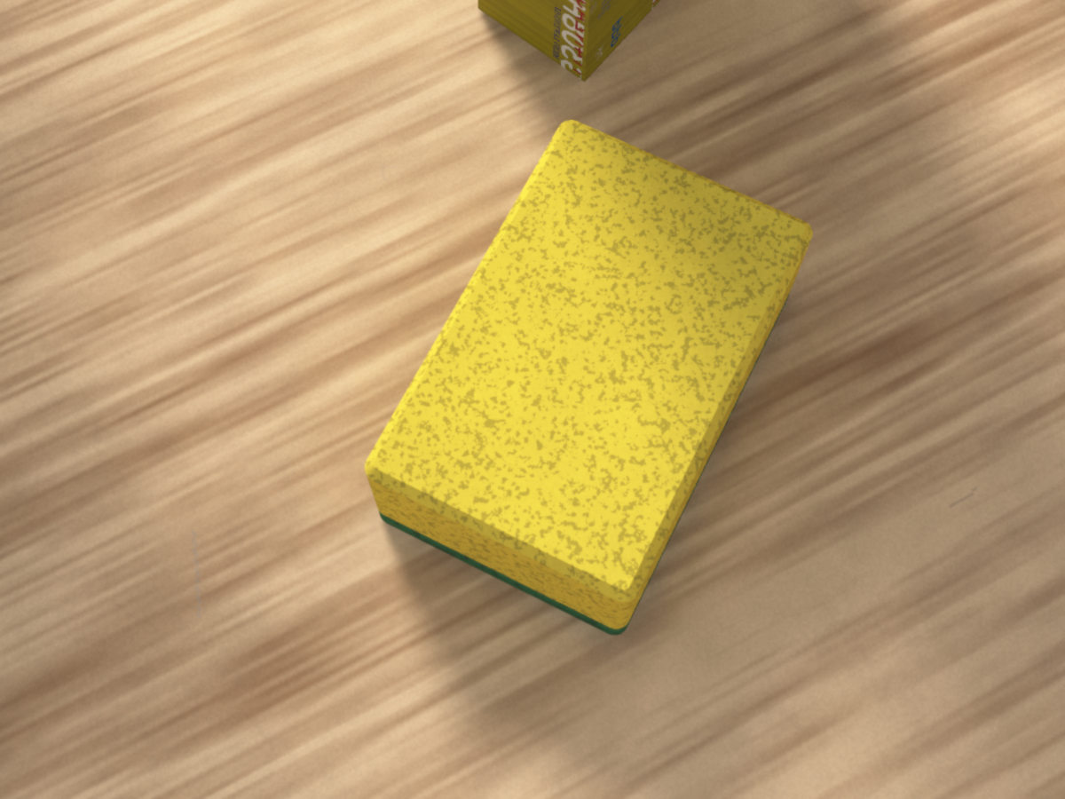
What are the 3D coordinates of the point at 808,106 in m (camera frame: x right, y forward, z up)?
(0.072, 0.378, 0.076)

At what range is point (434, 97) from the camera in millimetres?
378

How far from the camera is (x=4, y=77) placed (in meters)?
0.380

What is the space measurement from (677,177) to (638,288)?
2.9cm

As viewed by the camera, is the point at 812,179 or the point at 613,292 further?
the point at 812,179

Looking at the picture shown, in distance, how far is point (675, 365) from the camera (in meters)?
0.313

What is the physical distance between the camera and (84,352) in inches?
13.89

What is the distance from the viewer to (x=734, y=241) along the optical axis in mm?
323

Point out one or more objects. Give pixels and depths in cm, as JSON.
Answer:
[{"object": "sponge", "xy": [587, 375], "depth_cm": 31.2}]

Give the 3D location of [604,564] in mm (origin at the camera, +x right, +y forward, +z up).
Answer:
(15, 297, -34)

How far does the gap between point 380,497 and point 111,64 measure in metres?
0.148

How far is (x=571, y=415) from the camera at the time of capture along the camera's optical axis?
309 millimetres

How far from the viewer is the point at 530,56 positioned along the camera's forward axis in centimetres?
38.3

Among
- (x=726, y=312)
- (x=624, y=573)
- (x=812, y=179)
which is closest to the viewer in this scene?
(x=624, y=573)

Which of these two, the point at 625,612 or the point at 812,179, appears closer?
the point at 625,612

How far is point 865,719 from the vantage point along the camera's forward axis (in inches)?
12.69

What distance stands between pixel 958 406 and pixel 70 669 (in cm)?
21.4
